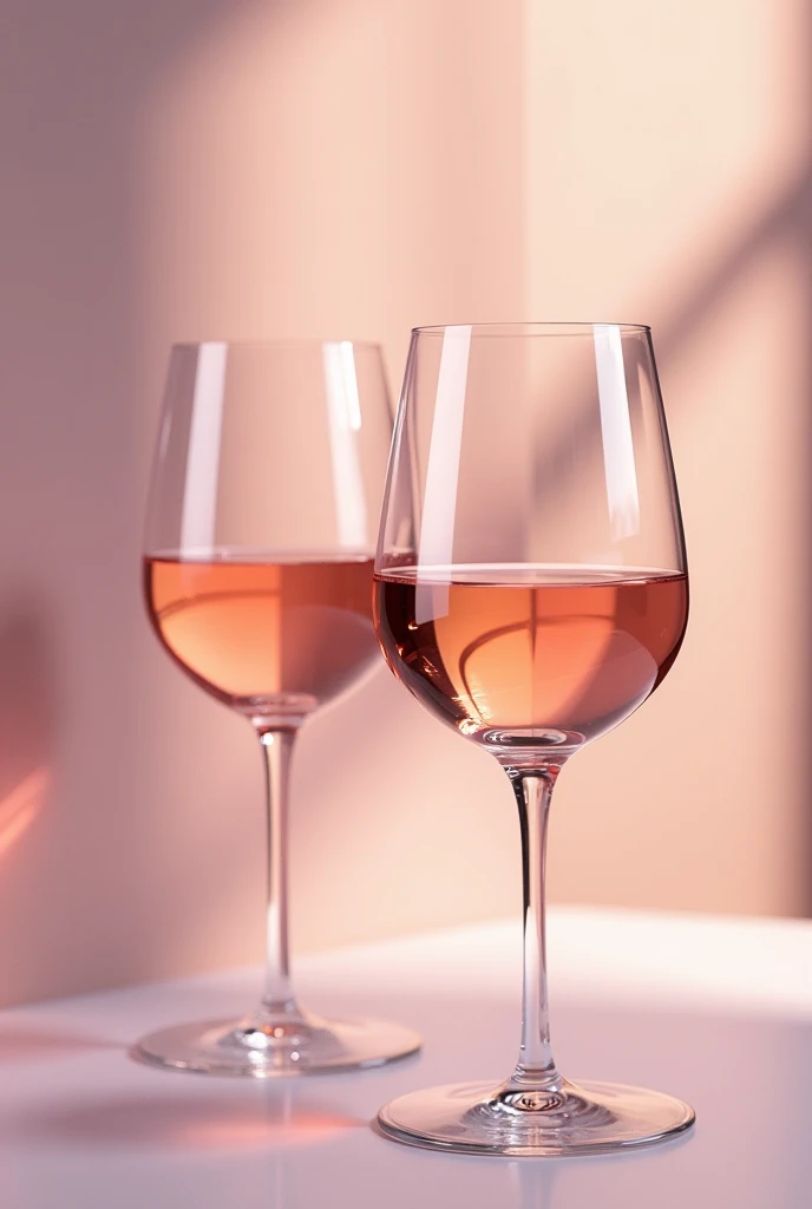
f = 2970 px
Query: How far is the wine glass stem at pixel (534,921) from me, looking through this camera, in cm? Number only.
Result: 79.0
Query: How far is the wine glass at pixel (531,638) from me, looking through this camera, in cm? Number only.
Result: 75.9
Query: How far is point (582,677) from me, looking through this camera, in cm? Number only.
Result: 76.6
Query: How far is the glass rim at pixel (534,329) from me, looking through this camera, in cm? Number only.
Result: 77.1
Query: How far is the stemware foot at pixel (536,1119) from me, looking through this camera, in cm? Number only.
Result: 78.3
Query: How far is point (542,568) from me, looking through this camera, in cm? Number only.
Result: 77.3
